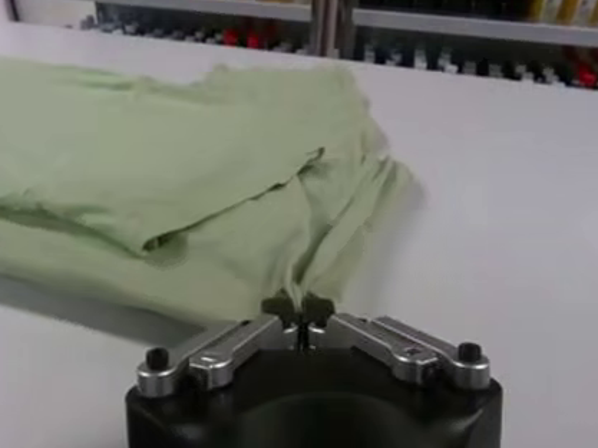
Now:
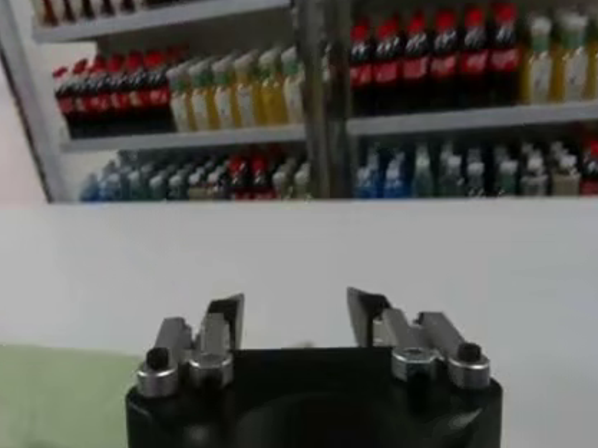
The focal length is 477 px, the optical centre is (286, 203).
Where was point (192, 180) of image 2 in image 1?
hidden
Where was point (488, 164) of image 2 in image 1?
hidden
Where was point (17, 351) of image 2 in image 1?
[56, 142]
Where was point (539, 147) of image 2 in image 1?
[532, 70]
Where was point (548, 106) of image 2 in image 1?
[553, 27]
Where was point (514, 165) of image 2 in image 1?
hidden
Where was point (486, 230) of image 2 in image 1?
[513, 106]
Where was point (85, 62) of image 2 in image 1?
out of view
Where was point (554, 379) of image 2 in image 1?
[581, 216]
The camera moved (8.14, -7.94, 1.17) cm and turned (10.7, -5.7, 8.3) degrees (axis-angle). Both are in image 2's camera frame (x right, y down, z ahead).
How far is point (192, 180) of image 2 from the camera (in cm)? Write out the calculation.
In image 1: hidden, so can't triangulate
Depth by eye ≈ 151.3 cm
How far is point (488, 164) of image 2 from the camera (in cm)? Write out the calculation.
In image 1: hidden, so can't triangulate
Depth by eye ≈ 133.4 cm
